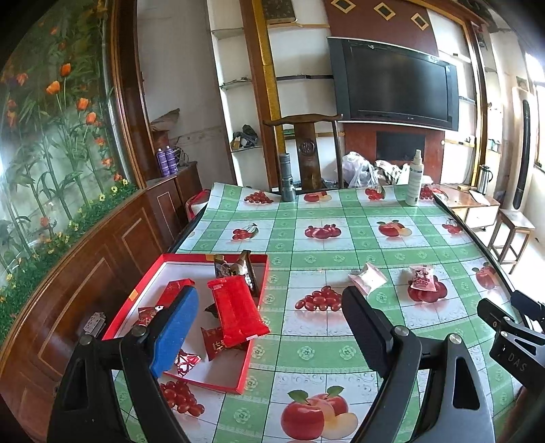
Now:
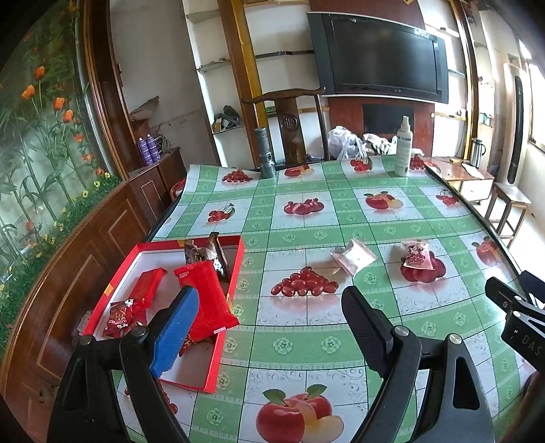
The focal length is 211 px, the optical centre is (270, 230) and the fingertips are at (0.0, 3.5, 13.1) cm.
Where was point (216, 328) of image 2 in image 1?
[248, 336]
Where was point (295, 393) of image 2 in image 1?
[316, 393]
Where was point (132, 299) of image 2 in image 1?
[162, 306]
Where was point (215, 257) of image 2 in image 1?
[245, 272]
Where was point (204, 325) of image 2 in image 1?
[236, 332]
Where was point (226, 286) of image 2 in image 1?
[256, 299]
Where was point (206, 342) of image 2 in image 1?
[236, 348]
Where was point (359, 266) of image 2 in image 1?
[372, 287]
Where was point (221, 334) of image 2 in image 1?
[252, 341]
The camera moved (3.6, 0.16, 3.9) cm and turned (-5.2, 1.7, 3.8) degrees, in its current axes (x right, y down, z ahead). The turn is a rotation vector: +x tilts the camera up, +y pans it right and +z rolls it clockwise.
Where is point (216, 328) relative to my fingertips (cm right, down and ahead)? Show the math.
Match in image 1: (248, 336)
Lens distortion: too large to triangulate
Depth by eye ≈ 22.1 cm
Right of the camera ≈ -6.2 cm
Down from the camera ≈ 11.4 cm
From the fingertips = (right, down, depth) - fingertips = (-6.2, 11.4, 22.1) - (0.0, 3.5, 13.1) = (-6.2, 7.9, 9.0) cm
Between the fingers? no
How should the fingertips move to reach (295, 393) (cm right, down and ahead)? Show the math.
Match in image 1: (316, 393)
Lens distortion: too large to triangulate
Depth by eye ≈ 17.6 cm
Right of the camera ≈ 2.7 cm
Down from the camera ≈ 17.5 cm
From the fingertips = (right, down, depth) - fingertips = (2.7, 17.5, 17.6) - (0.0, 3.5, 13.1) = (2.7, 14.0, 4.5) cm
Between the fingers? no
